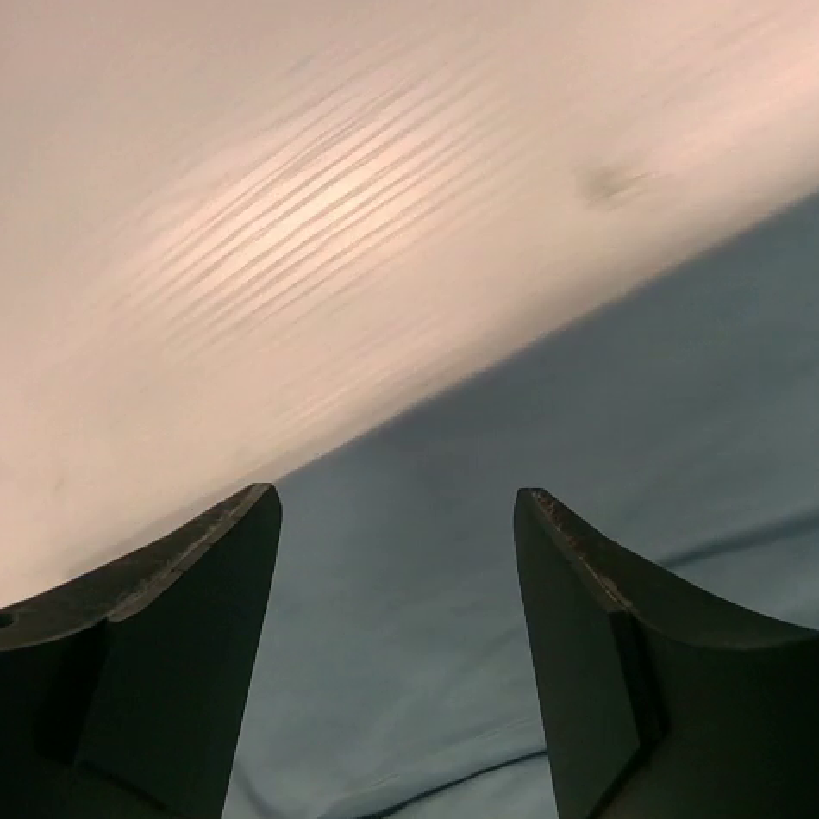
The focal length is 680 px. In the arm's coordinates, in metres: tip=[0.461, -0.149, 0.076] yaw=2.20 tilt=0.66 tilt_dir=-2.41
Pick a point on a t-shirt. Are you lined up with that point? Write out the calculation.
T-shirt: pixel (773, 447)
Where the gripper would land if lowered vertically: (416, 442)
Error right in the image ≈ 0.100 m
Error up in the image ≈ 0.003 m
Image right, in the arm's axes = (cos(yaw), sin(yaw)) = (cos(2.20), sin(2.20)) = (-0.589, 0.808)
Image up, in the arm's axes = (-sin(yaw), cos(yaw)) = (-0.808, -0.589)
Move = error right × image right + error up × image up = 0.100 × (-0.589, 0.808) + 0.003 × (-0.808, -0.589) = (-0.061, 0.079) m
Goal = tip + move = (0.461, -0.149) + (-0.061, 0.079) = (0.400, -0.070) m
Distance to move = √((-0.061)² + 0.079²) = 0.100 m
Lined up (within 0.02 m)? 0.100 ≥ 0.02, so no
